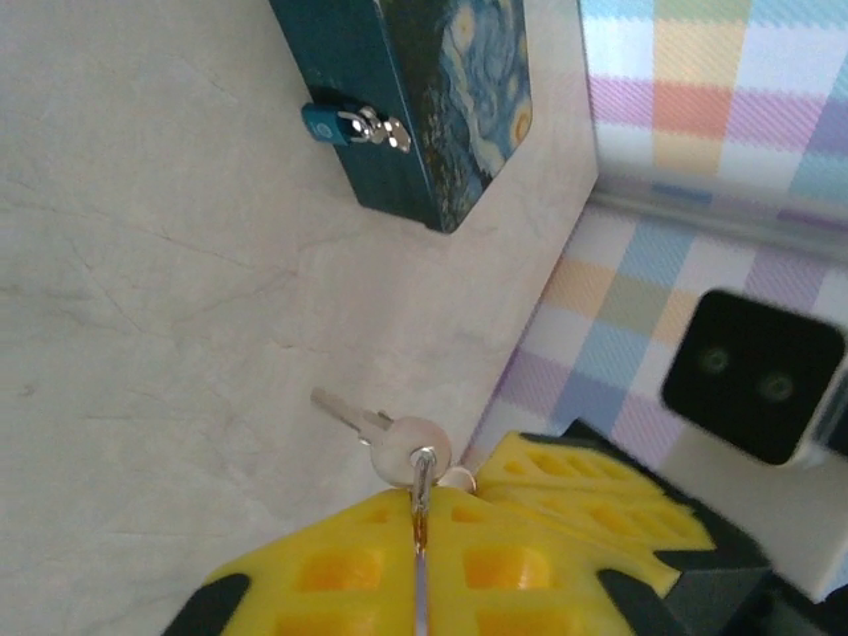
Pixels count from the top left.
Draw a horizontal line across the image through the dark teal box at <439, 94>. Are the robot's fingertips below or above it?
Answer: Below
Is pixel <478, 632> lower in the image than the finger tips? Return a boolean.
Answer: True
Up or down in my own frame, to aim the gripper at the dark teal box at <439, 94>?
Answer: Up
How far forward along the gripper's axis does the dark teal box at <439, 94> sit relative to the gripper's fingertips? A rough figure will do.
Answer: 24 cm
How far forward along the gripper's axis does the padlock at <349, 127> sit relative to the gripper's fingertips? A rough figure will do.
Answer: 25 cm
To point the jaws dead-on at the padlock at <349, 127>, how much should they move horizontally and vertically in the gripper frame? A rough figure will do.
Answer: Left 4 cm, then up 4 cm
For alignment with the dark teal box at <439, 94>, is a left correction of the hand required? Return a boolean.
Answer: False
